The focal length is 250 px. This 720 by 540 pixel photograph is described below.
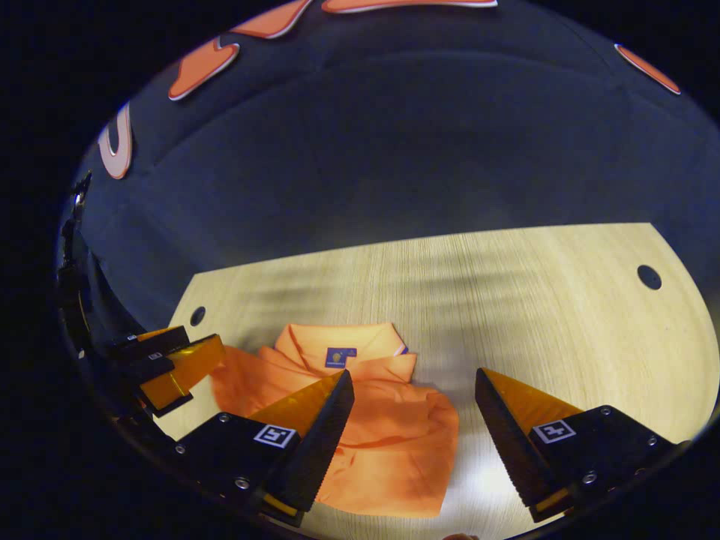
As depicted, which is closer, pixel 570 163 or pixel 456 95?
pixel 456 95

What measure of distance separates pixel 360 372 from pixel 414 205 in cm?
24.4

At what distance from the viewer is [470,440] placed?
0.15 metres

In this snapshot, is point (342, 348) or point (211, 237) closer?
point (342, 348)

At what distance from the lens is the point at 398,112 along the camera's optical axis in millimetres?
192

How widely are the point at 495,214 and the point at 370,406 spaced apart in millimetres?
322

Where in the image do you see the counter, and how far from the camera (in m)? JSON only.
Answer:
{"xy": [541, 300], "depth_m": 0.226}

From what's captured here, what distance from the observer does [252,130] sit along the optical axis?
0.22m

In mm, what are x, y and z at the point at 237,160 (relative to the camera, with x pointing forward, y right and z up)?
(258, -169, 159)

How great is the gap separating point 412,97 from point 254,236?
13.46 inches

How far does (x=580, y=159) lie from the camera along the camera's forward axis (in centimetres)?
16.9

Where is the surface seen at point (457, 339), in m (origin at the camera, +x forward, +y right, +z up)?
(0.236, 0.103, -0.086)

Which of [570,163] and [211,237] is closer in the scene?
[570,163]

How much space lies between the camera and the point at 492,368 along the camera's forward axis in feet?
0.65

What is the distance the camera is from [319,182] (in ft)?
0.95

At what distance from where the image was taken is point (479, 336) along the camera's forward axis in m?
0.23

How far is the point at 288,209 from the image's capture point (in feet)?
1.10

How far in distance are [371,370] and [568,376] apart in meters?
0.21
